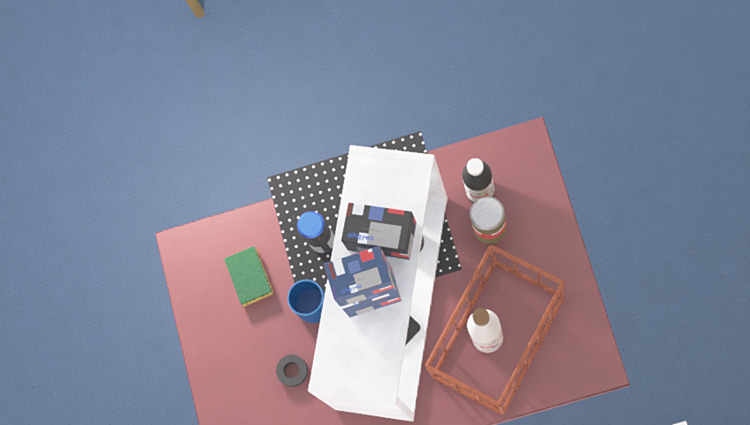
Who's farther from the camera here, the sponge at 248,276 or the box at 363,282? The sponge.
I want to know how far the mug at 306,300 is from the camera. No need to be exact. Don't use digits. Two hundred sixty-six centimetres.
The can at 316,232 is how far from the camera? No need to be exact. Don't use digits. Two hundred fifty-five centimetres.
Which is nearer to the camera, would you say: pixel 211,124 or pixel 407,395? Pixel 407,395.
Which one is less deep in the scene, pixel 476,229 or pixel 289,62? Pixel 476,229.
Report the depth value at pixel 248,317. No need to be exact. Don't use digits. Two hundred sixty-seven centimetres.
